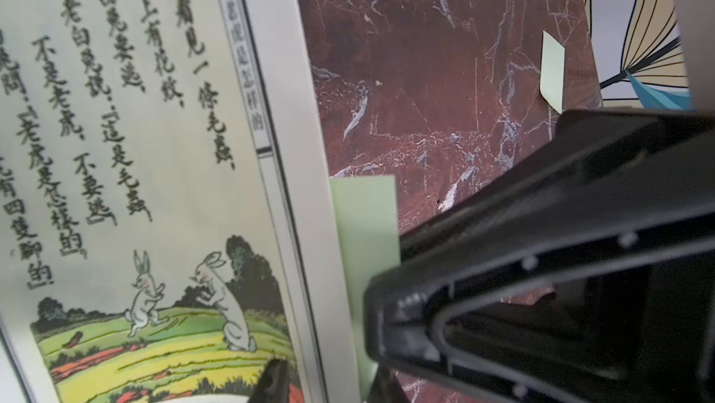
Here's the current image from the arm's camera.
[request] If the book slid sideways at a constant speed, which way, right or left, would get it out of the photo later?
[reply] Right
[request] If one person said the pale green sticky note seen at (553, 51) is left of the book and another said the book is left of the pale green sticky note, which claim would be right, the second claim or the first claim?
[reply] The second claim
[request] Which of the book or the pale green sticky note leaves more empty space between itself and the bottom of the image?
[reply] The pale green sticky note
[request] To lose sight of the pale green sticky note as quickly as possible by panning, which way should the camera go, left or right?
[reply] Left
